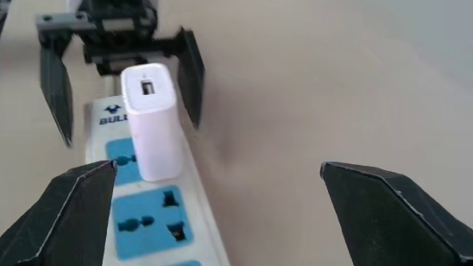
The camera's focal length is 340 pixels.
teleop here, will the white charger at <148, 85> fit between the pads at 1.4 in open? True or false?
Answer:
True
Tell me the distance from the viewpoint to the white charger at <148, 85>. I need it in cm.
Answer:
About 16.4 cm
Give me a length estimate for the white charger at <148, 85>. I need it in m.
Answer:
About 0.058 m
